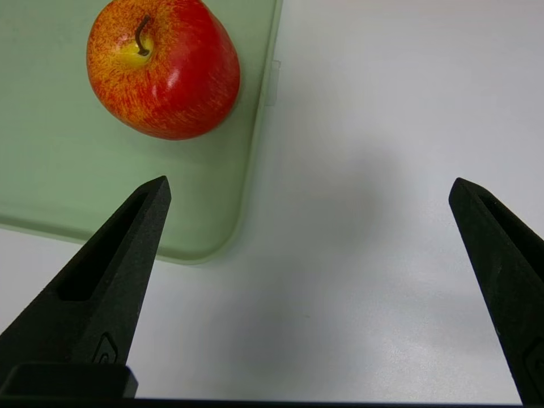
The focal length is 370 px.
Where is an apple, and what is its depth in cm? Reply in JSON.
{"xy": [164, 71], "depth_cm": 17.7}
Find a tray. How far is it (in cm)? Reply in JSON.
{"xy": [30, 163], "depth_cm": 26.7}
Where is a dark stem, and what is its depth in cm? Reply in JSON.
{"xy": [144, 51], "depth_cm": 19.0}
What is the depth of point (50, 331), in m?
0.065
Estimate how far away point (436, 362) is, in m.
0.209
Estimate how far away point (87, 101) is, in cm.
26.4
